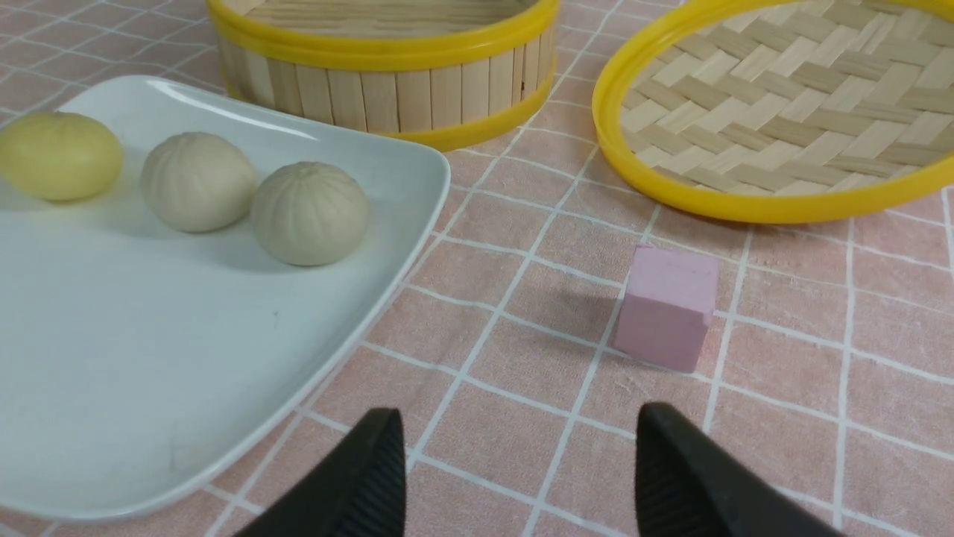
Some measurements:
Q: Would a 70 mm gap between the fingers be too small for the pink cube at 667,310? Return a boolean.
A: False
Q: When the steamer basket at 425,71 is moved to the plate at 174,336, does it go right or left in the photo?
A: left
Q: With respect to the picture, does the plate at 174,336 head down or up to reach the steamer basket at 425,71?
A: up
